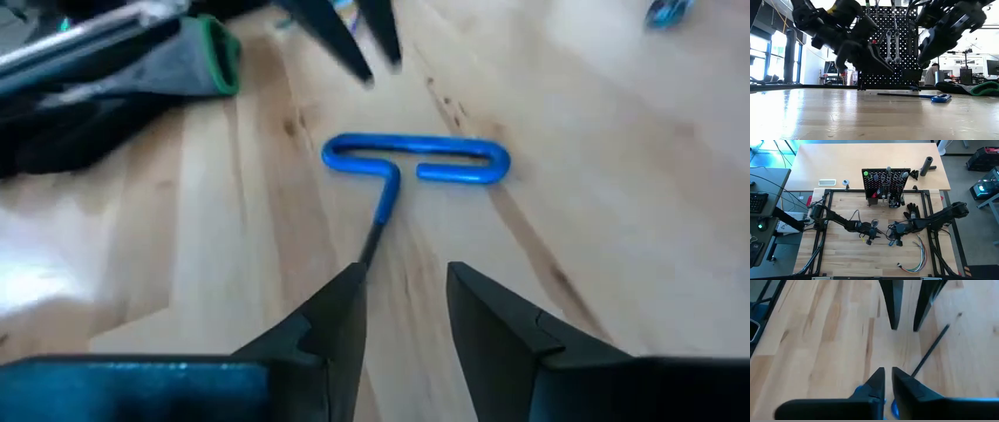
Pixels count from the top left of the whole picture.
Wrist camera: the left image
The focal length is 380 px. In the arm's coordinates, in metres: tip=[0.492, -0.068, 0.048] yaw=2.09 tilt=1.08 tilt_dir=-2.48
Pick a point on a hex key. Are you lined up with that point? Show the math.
Hex key: at (457, 174)
Going straight down, the gripper lands at: (437, 346)
Error right in the picture ≈ 0.019 m
Error up in the picture ≈ 0.082 m
Picture right, in the arm's axes = (cos(yaw), sin(yaw)) = (cos(2.09), sin(2.09)) = (-0.496, 0.868)
Picture up, in the arm's axes = (-sin(yaw), cos(yaw)) = (-0.868, -0.496)
Move = error right * picture right + error up * picture up = 0.019 * (-0.496, 0.868) + 0.082 * (-0.868, -0.496) = (-0.081, -0.024) m
New position = tip + move = (0.492, -0.068) + (-0.081, -0.024) = (0.411, -0.092) m
Length of the move = sqrt((-0.081)^2 + (-0.024)^2) = 0.084 m
Lined up (within 0.02 m)? 0.084 >= 0.02, so no
